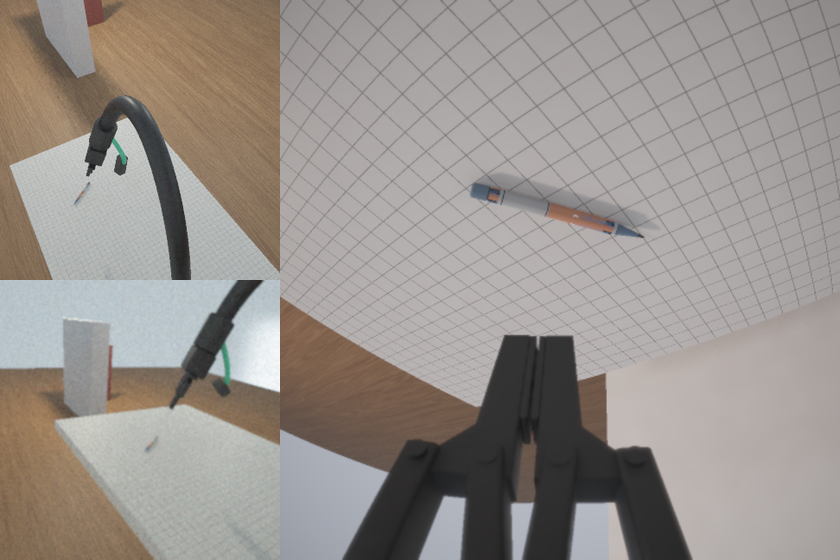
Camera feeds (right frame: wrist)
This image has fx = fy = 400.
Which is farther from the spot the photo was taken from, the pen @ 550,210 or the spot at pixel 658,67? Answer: The pen @ 550,210, I'd say.
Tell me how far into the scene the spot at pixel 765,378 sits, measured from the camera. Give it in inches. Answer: 22.2 inches from the camera.
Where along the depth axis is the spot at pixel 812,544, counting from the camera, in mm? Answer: Approximately 376 millimeters.
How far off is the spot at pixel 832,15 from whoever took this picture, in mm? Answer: 117 millimeters or so.
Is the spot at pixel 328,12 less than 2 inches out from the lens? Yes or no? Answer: no
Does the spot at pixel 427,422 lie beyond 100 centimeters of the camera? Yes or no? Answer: yes
